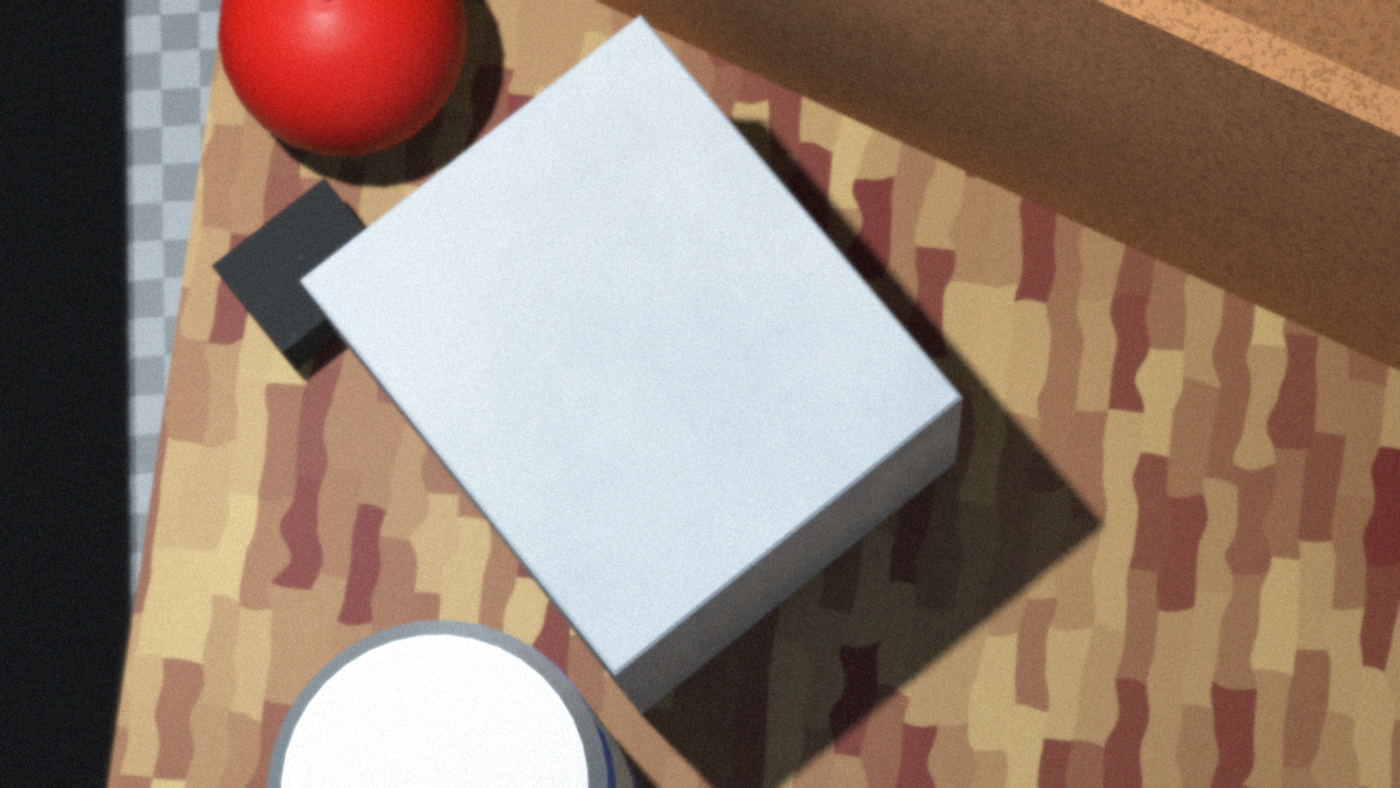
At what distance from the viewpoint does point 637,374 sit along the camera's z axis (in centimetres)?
76.6

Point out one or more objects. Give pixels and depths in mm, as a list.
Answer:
- box [642, 362]: 766 mm

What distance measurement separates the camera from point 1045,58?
0.74m

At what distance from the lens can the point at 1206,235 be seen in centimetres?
80.8

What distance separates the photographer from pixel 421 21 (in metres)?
0.82

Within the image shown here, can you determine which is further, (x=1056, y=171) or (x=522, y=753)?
(x=1056, y=171)

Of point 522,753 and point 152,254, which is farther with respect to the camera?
point 152,254

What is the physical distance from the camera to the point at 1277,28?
85.6 centimetres

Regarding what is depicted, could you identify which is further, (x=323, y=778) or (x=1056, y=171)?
(x=1056, y=171)

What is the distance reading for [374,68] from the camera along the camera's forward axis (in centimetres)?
81.6

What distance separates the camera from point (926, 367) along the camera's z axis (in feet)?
2.50

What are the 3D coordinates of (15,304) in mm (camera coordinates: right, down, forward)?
(-324, -42, 1595)

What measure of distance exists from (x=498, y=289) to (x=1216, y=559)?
19.5cm

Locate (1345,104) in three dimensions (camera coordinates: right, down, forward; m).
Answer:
(0.130, -0.058, 0.679)

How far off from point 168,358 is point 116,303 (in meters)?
0.75

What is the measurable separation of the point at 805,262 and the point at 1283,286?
0.13 m

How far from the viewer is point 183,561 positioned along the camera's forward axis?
2.776ft
